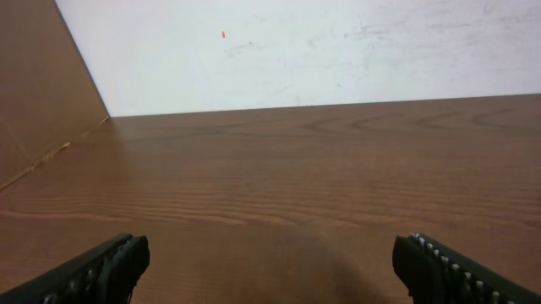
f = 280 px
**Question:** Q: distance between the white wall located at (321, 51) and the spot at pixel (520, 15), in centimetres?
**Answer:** 34.3 centimetres

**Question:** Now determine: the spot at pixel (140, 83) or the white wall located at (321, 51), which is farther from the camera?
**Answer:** the spot at pixel (140, 83)

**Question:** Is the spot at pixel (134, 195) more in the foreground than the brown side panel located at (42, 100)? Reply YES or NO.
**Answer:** YES

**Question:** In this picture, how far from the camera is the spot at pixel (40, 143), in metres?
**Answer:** 0.541 metres

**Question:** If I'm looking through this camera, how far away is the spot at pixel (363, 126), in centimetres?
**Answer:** 50.8 centimetres

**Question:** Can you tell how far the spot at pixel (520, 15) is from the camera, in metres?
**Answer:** 0.474 metres

